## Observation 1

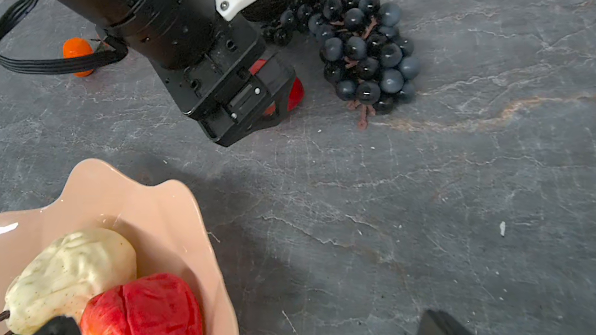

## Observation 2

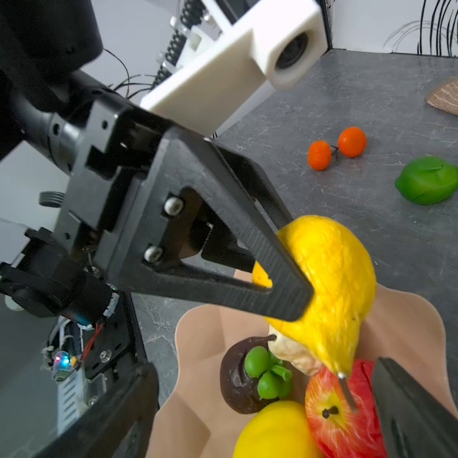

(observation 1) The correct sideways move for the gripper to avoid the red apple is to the right.
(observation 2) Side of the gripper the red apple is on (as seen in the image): right
